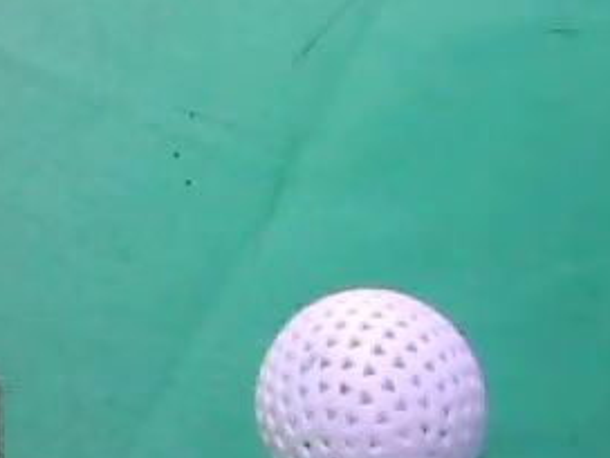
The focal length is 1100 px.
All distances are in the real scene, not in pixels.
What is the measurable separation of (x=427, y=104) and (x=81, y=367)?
0.090m

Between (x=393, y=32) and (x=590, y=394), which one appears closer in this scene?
(x=590, y=394)

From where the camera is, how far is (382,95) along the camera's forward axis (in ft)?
0.781

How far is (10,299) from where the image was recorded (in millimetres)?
225

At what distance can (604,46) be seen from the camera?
0.240 metres

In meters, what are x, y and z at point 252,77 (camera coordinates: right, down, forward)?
(-0.012, -0.033, 0.241)

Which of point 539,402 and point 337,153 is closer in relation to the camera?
point 539,402

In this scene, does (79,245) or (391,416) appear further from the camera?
(79,245)

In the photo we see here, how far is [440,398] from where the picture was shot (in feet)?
0.571

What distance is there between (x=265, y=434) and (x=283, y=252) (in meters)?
0.053

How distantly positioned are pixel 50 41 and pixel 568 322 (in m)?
0.128

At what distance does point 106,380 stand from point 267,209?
4.7 cm

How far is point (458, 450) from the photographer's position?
176 millimetres

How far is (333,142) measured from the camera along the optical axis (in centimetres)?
23.5

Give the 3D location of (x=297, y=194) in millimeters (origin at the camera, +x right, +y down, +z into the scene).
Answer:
(-2, -7, 230)

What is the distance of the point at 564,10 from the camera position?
24.4cm

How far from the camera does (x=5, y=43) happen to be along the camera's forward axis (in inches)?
9.73

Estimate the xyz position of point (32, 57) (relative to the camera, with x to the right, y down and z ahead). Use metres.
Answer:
(-0.061, -0.038, 0.246)

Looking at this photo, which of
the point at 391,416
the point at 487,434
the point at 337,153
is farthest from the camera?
the point at 337,153

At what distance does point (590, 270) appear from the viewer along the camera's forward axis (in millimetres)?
222

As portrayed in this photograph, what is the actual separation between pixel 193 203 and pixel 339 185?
31mm

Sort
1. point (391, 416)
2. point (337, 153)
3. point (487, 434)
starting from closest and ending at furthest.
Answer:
point (391, 416) → point (487, 434) → point (337, 153)
